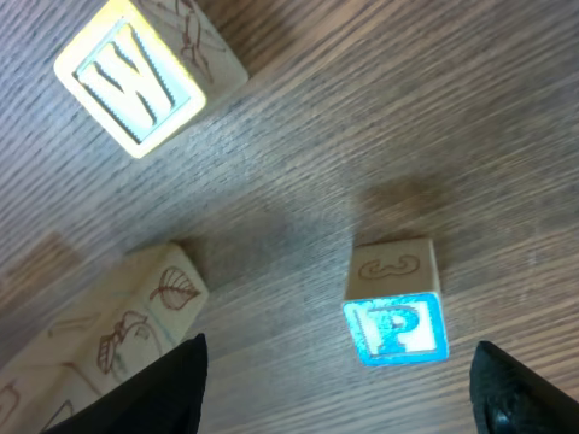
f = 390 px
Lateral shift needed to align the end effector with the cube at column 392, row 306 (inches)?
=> Taken left-right from the claw, the cube at column 392, row 306 is located 0.6 inches to the right.
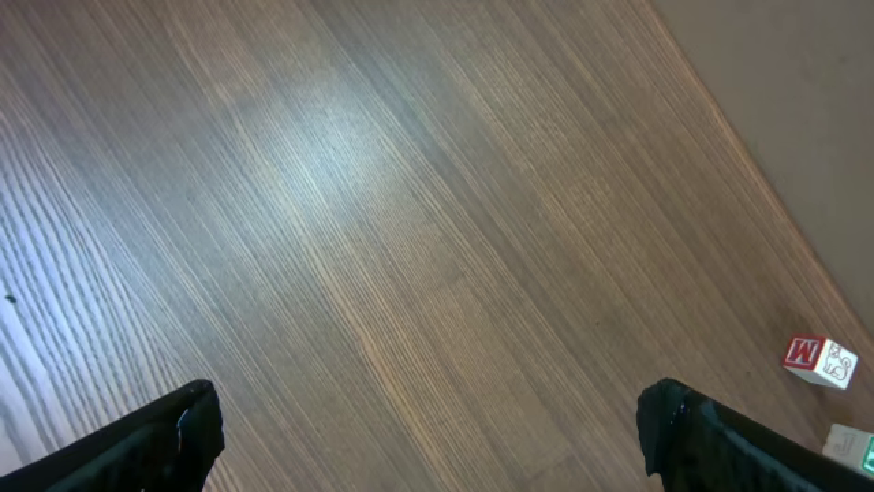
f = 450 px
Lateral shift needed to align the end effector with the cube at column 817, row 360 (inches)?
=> Taken left-right from the claw, the cube at column 817, row 360 is located 12.0 inches to the right.
